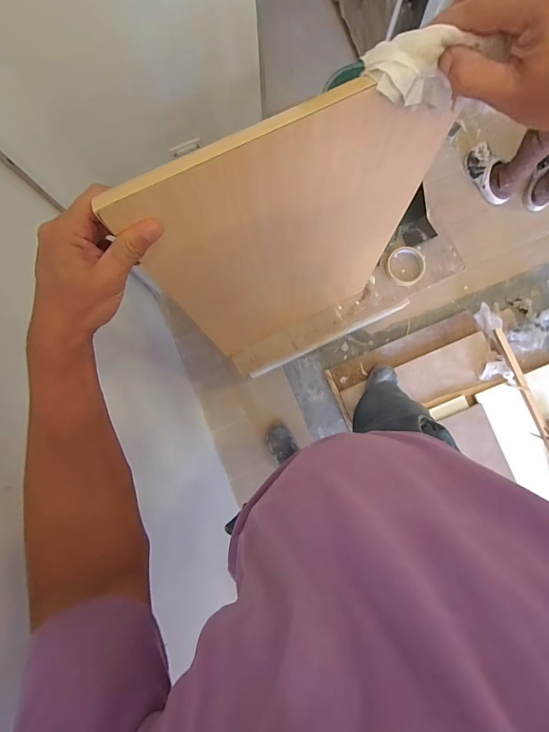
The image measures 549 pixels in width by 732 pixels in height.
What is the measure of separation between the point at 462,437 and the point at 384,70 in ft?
4.45

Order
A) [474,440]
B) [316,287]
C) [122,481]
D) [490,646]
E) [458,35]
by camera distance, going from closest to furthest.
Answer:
[490,646]
[458,35]
[122,481]
[316,287]
[474,440]

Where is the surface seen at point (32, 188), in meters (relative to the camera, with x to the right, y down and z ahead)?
(-0.516, -0.379, 0.752)

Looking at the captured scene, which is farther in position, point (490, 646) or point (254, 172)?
point (254, 172)

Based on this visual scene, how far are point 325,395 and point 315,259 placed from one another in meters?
0.98

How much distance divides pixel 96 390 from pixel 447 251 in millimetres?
854

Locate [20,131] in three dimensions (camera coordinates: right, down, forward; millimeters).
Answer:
(-478, -440, 663)

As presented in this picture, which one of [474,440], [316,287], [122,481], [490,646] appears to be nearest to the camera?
[490,646]

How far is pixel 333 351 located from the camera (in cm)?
148.5

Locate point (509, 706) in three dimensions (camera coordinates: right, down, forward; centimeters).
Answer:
(8.9, 12.9, 13.4)

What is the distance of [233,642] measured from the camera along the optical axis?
209 mm

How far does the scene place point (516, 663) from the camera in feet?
0.47

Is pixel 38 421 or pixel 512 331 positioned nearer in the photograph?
pixel 38 421

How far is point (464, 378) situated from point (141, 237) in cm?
141.2

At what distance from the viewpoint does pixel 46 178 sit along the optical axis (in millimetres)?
765

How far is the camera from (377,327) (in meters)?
1.48

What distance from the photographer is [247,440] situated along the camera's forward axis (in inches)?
56.51

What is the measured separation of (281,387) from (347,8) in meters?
1.75

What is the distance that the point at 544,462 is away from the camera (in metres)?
1.35

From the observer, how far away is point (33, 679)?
0.24 meters

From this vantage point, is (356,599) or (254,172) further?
(254,172)

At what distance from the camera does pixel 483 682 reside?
5.68 inches
